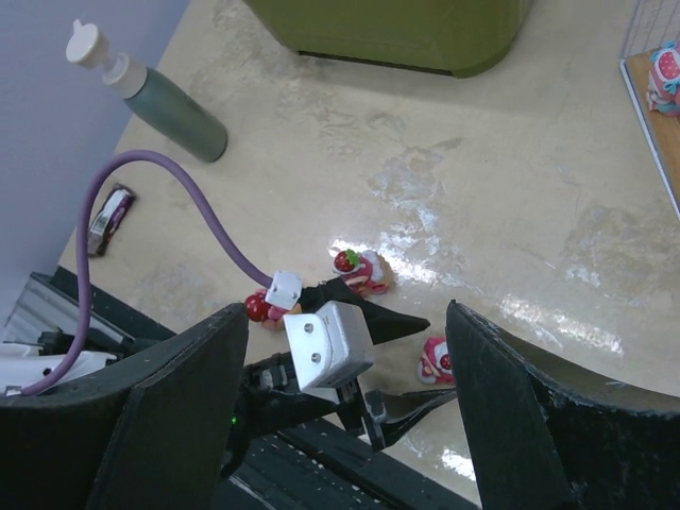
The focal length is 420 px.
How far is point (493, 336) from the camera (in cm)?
10.8
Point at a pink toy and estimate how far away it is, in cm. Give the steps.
Pixel: (664, 73)
Edge pixels: (663, 46), (663, 114)
Size in pixels = 114 − 46 = 68 px
Physical size ≈ 5.8 cm
Distance from the camera = focal length × physical size ÷ size in pixels = 420 × 5.8 ÷ 68 = 35.8 cm
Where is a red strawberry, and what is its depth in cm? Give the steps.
Pixel: (258, 308)
Edge pixels: (258, 293), (258, 321)
Size in pixels = 321 − 293 = 28 px
Physical size ≈ 3.0 cm
Distance from the camera = focal length × physical size ÷ size in pixels = 420 × 3.0 ÷ 28 = 45.0 cm
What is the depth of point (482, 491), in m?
0.109
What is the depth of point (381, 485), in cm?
39.9
